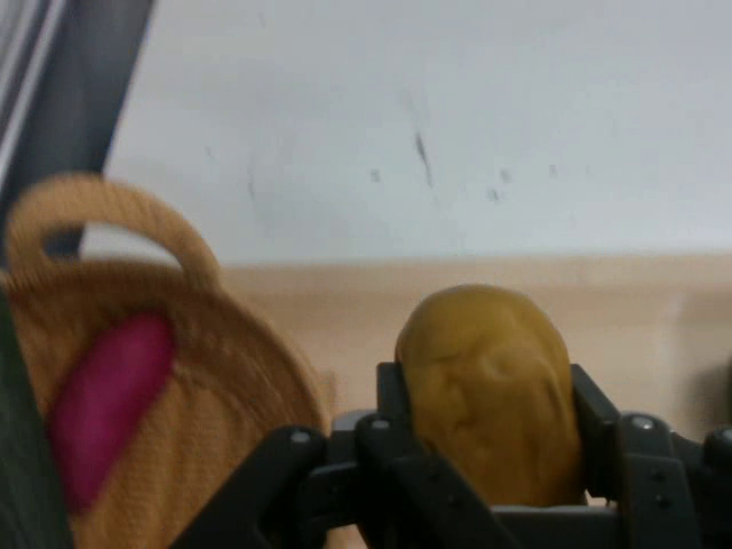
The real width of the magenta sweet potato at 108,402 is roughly 4.4 cm.
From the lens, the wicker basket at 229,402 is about 38.2 cm away.
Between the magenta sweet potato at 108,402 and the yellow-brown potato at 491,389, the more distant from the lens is the magenta sweet potato.
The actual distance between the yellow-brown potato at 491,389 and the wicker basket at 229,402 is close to 25.7 cm.
